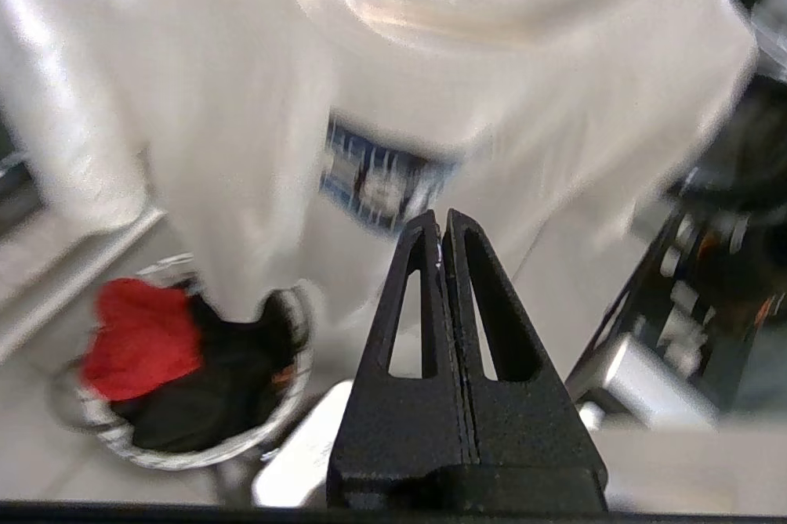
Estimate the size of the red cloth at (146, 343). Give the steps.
True size ~ 18.5 cm
Edge pixels: (135, 397), (158, 287)
Size in the image = sqrt((158 - 135)**2 + (397 - 287)**2) = 112 px
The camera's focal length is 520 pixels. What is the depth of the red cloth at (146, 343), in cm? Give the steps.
Distance = focal length * true size / size in the image = 520 * 18.5 / 112 = 85.9 cm
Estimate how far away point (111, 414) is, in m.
0.811
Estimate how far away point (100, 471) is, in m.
0.916
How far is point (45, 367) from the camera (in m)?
0.982
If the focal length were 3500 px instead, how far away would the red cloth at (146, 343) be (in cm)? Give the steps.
Distance = focal length * true size / size in the image = 3500 * 18.5 / 112 = 578.1 cm
